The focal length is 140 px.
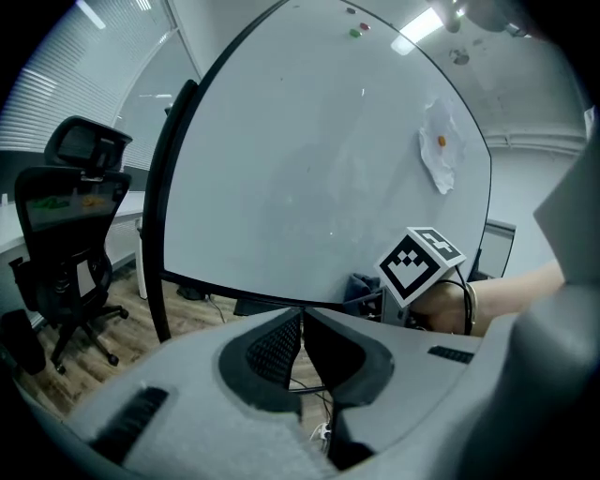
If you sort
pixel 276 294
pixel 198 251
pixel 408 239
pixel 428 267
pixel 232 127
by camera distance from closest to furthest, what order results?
pixel 428 267
pixel 408 239
pixel 232 127
pixel 198 251
pixel 276 294

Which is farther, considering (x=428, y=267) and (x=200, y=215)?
(x=200, y=215)

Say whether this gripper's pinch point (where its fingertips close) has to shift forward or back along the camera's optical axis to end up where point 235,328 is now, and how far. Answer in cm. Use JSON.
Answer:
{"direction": "back", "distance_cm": 4.2}

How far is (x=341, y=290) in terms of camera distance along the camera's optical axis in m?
0.272

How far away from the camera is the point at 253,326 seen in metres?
0.072

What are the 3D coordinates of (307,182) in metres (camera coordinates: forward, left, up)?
(0.207, -0.011, 0.089)

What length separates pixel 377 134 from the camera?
20.8 cm

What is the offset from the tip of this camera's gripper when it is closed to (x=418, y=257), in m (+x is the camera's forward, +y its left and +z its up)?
(0.010, -0.113, 0.036)

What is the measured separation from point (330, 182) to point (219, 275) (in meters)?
0.236

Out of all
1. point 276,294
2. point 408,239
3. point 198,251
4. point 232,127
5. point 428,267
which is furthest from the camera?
point 276,294

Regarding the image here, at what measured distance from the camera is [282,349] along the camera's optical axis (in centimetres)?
7.8

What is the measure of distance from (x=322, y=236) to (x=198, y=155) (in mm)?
233

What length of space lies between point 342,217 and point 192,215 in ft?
0.785

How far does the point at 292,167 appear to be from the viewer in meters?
0.196

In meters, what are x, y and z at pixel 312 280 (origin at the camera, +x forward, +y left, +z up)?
(0.252, -0.022, -0.074)

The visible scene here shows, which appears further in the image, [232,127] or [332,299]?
[332,299]

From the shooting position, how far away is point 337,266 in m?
0.256

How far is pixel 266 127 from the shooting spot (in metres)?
0.173

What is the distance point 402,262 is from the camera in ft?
0.440

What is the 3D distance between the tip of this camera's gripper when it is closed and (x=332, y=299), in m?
0.185

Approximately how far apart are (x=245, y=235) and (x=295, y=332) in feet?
0.519

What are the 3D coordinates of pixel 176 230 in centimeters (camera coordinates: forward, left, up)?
(17.9, 19.4, 1.6)

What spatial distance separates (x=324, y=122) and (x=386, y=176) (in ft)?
0.489

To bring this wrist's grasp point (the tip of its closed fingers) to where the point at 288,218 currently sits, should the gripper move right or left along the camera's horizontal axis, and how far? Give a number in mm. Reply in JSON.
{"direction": "left", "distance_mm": 27}

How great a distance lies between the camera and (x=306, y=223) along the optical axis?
8.75 inches

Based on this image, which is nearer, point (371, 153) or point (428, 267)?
point (428, 267)

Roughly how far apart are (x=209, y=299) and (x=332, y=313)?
1.449 metres
